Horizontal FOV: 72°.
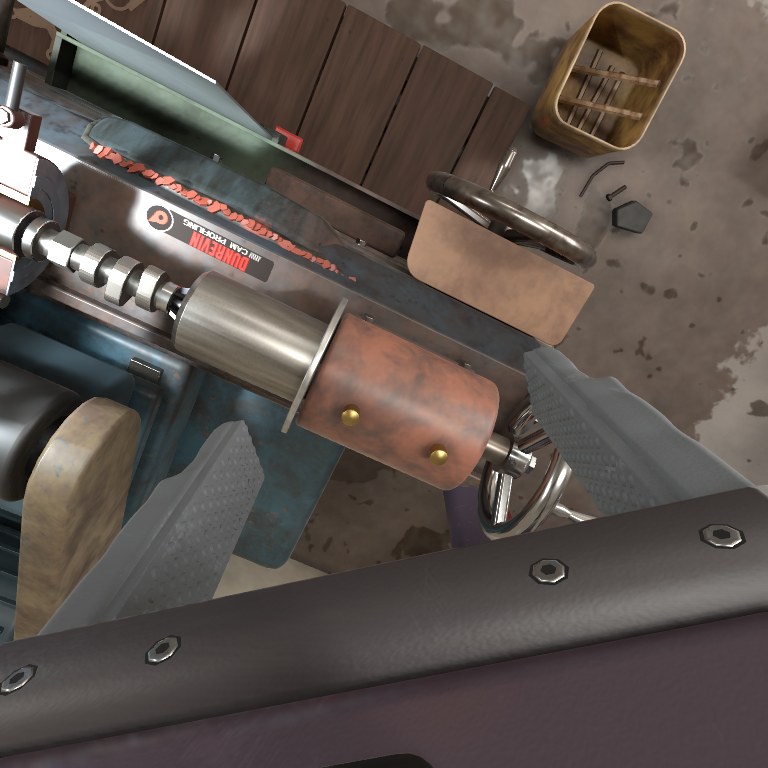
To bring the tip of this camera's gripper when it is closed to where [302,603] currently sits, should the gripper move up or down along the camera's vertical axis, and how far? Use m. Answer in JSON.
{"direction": "down", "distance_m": 0.018}

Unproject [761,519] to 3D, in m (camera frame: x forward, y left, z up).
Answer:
(0.064, -0.046, -0.016)

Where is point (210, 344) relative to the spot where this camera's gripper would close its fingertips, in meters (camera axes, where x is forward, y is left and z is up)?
(0.207, 0.130, 0.041)

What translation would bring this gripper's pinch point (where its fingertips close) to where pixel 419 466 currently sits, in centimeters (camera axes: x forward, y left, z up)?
(22.4, -2.6, -5.2)

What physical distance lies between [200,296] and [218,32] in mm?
978

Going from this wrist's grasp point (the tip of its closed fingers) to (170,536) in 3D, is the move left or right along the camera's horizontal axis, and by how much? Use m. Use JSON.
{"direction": "left", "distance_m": 0.051}

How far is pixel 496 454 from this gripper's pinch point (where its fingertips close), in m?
0.274

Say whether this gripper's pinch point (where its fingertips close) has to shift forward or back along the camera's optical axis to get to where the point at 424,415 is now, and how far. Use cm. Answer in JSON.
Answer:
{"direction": "forward", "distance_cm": 20.7}

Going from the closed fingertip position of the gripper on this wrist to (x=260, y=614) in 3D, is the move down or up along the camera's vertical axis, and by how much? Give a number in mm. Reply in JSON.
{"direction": "down", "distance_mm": 19}

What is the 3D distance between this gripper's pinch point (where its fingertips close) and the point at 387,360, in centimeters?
21.1

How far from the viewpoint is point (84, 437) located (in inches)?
16.54

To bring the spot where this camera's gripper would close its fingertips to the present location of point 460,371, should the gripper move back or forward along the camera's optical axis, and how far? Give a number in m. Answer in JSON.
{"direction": "forward", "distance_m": 0.235}

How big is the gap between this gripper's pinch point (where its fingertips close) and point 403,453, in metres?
0.222

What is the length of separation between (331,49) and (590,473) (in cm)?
120.5

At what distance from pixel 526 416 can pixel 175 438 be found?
0.527m

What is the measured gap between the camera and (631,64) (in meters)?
1.151

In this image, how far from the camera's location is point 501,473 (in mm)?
445

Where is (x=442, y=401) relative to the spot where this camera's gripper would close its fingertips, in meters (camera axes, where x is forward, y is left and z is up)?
(0.210, -0.042, -0.001)

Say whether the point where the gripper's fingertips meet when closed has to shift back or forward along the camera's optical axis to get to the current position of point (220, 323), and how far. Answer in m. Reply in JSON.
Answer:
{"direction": "forward", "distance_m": 0.202}

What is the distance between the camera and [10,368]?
17.65 inches
